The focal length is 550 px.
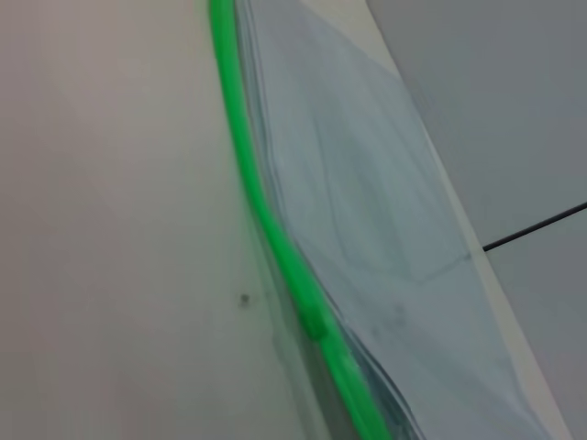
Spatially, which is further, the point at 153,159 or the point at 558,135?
the point at 558,135

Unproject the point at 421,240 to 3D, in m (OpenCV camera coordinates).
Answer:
(0.079, 0.013, 0.359)

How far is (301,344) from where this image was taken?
214 millimetres

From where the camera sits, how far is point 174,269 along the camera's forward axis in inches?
7.13

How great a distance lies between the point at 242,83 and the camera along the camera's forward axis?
0.27 meters

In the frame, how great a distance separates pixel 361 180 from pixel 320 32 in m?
0.12

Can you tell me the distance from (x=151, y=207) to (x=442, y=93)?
14.47 inches

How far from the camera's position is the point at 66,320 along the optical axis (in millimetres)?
147

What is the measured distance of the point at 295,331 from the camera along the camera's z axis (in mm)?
215

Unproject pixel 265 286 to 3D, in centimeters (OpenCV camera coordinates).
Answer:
(-1.3, 2.5, 21.2)

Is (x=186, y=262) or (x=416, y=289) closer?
(x=186, y=262)

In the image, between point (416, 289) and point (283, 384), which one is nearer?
point (283, 384)

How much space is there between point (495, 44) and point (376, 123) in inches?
5.77

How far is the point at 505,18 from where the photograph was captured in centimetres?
45.0

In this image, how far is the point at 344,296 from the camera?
0.25 meters

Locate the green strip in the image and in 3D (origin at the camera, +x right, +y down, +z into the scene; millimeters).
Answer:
(276, 230), at (-10, 4, 234)

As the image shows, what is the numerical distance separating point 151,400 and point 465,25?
1.389 feet

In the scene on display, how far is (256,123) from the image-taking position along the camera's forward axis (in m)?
0.26
